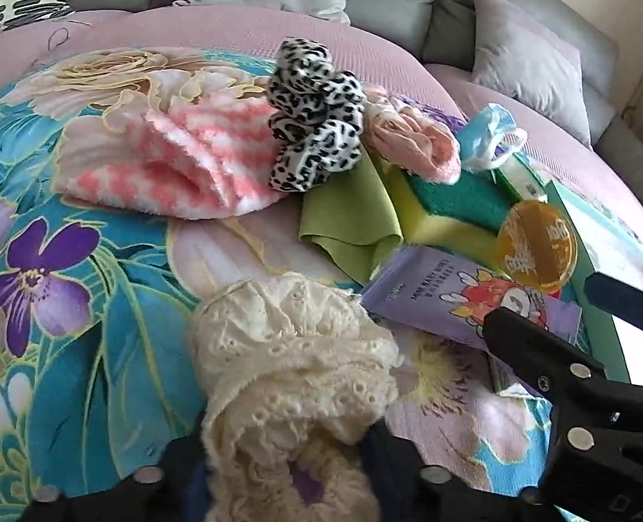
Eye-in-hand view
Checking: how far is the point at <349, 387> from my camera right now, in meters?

Roughly 0.091 m.

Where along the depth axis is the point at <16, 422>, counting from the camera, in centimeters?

The depth is 8.0 cm.

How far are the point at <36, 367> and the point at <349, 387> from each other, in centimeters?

About 11.8 cm, straight-line.

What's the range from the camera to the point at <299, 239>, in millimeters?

Its depth is about 182 mm.

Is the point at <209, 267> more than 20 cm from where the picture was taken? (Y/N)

N

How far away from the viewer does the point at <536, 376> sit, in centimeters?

Maybe 9.3 cm.

